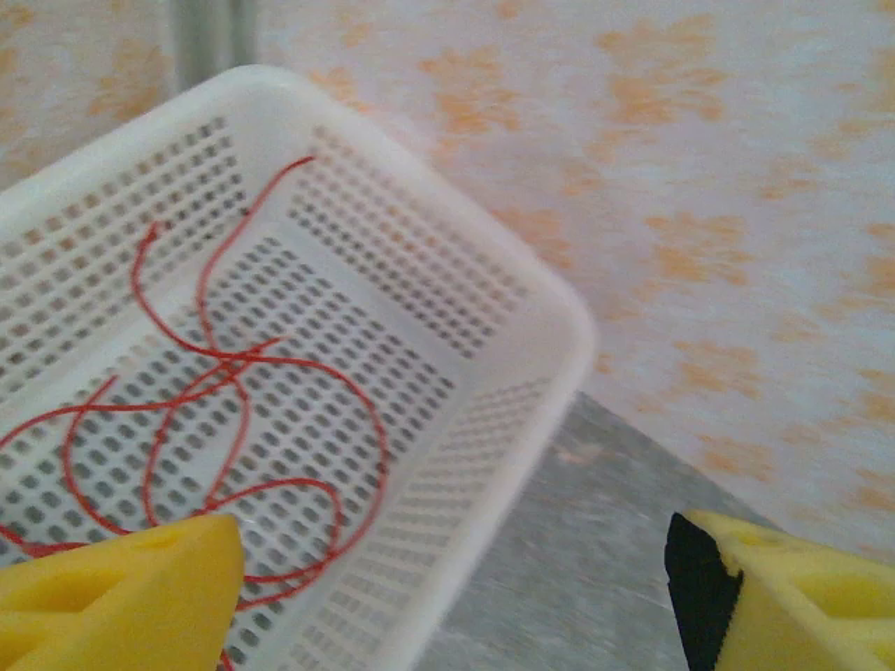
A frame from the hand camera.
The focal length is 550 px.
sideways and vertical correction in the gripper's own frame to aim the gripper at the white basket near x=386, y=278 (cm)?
Left by 4.3 centimetres, down by 5.6 centimetres

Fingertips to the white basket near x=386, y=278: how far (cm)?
Around 29.5 centimetres

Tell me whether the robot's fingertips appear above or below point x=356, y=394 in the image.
Below

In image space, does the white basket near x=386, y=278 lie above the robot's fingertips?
Yes

